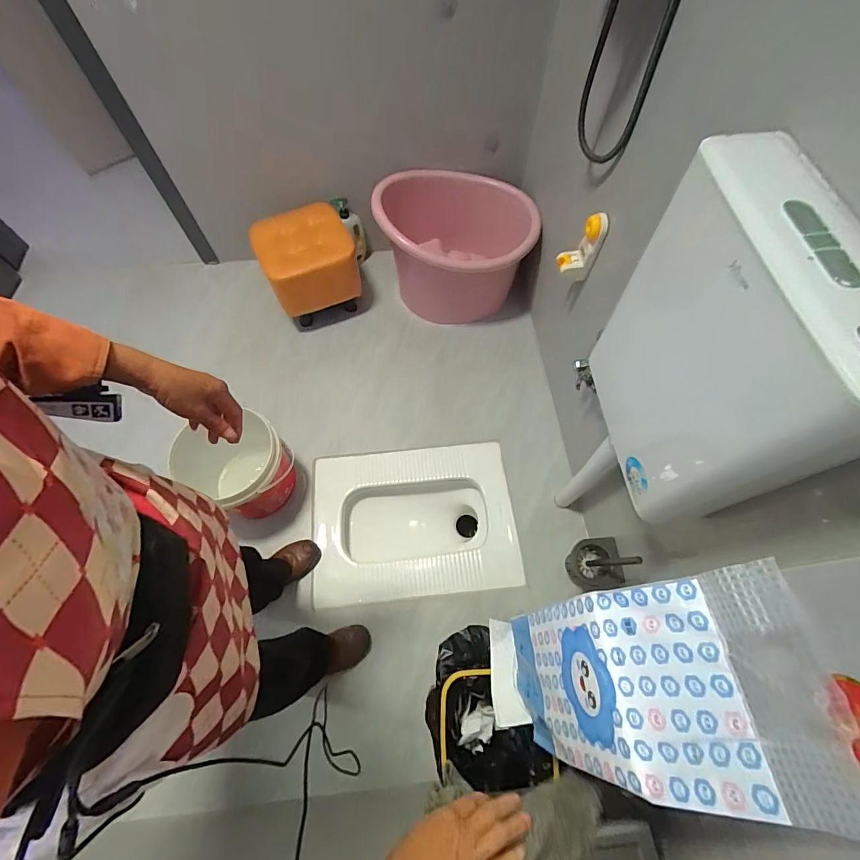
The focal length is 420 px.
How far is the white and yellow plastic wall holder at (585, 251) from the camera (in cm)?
101.5
